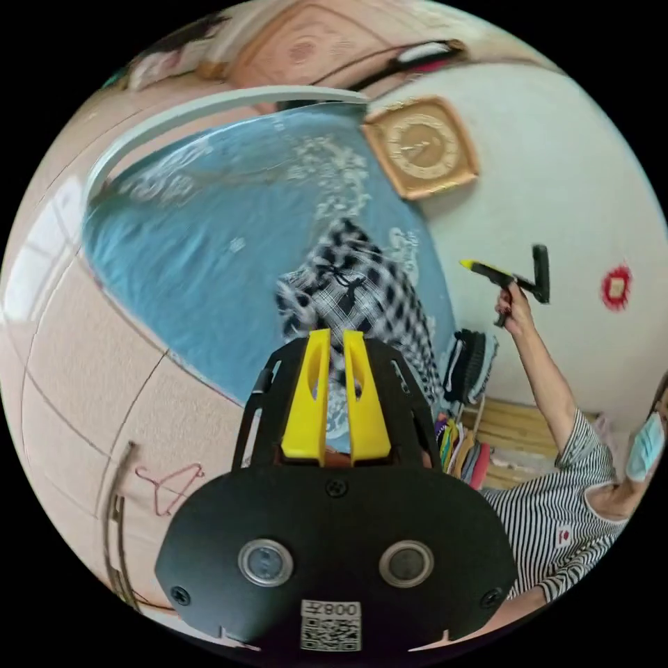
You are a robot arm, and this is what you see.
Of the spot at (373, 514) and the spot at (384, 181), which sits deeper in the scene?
spot at (384, 181)
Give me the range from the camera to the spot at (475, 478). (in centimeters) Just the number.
137.3
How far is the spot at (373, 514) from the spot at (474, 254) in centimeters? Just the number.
145.4
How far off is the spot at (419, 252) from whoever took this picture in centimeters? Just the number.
97.6
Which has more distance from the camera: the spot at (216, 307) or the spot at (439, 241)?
spot at (439, 241)
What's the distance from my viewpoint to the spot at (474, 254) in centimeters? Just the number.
101.5
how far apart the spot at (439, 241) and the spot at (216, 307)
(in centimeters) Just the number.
131.9
